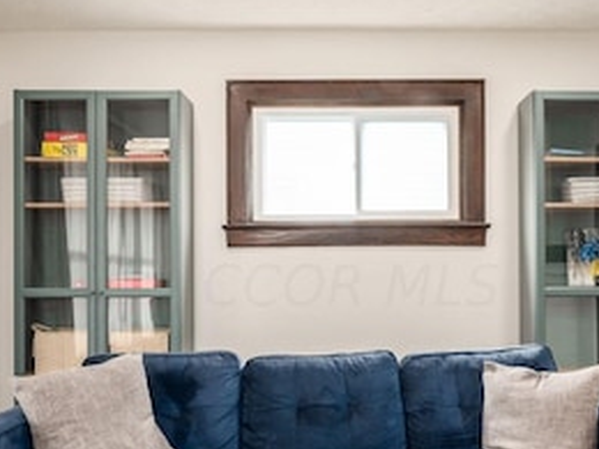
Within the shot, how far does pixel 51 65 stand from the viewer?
3.91 m

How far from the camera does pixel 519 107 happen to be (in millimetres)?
3665

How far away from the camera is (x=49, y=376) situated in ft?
7.86

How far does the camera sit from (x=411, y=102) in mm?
3713

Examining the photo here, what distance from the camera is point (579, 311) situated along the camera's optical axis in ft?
11.2

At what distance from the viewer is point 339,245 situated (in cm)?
366

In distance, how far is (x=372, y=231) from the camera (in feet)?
12.0

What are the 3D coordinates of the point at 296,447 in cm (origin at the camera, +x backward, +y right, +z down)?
(-253, -1, 89)

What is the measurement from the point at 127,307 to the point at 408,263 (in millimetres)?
1534

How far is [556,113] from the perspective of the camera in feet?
11.3

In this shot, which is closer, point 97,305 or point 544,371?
point 544,371

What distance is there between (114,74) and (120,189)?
2.42 feet

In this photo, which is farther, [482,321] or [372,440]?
[482,321]

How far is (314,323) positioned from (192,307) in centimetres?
68

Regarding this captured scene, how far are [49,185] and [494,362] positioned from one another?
2.44 meters

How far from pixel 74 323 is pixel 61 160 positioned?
852 millimetres

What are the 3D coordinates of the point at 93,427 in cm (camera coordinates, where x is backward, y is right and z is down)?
(-232, -72, 73)

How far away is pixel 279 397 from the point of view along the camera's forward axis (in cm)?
259

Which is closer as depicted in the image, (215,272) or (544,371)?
(544,371)

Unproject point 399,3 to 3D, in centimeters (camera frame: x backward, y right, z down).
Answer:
(-337, 52, -109)

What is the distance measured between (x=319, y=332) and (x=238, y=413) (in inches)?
43.6
